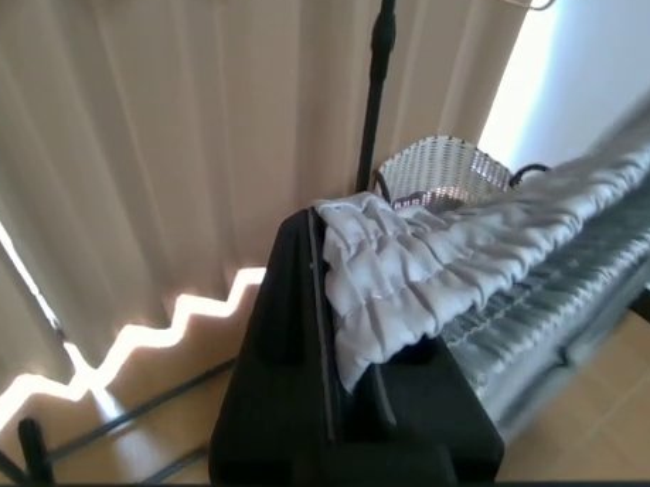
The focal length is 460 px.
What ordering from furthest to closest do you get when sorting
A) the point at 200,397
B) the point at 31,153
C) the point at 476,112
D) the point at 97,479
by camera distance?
the point at 476,112 > the point at 200,397 > the point at 97,479 > the point at 31,153

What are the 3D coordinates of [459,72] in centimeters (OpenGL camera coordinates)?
(35.5, 45.8, -125.8)

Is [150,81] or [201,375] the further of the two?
[201,375]

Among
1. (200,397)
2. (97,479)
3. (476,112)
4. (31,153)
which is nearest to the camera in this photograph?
(31,153)

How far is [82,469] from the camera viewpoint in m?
0.933

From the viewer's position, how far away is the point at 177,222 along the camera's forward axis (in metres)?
0.960

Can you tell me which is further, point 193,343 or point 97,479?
point 193,343

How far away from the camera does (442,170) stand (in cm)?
114.0

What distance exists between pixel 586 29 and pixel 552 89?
16.4cm

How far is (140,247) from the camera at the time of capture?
0.935 meters

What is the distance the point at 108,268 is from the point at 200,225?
0.695ft

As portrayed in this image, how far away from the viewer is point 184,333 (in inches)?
46.11

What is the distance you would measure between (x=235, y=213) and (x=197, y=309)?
0.308m

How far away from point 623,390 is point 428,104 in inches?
34.22

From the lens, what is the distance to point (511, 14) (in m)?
1.235

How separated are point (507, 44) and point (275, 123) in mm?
763

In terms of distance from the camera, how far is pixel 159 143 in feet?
2.700

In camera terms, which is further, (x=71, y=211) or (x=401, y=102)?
(x=401, y=102)

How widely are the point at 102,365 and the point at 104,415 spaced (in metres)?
0.118

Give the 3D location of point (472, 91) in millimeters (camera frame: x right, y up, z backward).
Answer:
(416, 438, -1351)

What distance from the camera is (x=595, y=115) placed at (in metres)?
1.262

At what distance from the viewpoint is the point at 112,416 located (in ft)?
3.318

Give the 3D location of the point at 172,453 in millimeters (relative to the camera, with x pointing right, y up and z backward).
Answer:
(-336, -459, -975)
